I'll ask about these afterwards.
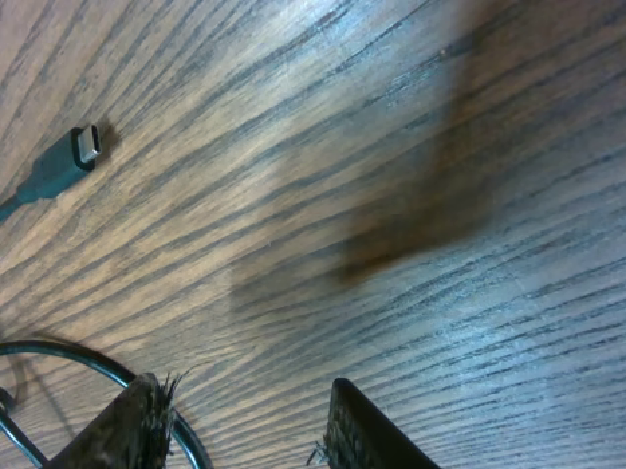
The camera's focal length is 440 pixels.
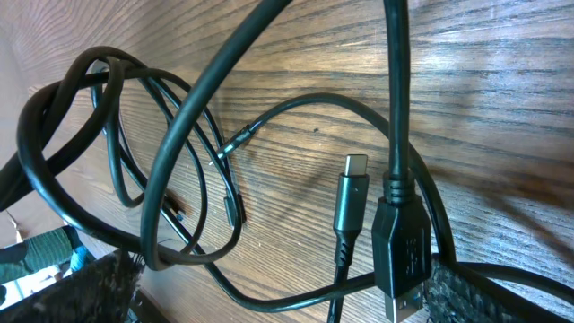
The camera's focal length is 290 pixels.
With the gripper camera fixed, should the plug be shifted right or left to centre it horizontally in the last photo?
left
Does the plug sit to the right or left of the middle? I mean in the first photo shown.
left
